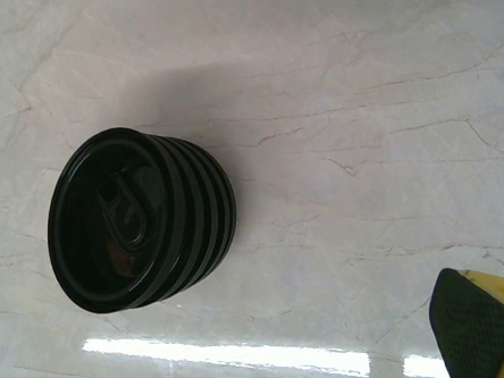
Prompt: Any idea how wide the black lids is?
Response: 10.3 cm

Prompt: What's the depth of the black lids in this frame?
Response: 23.0 cm

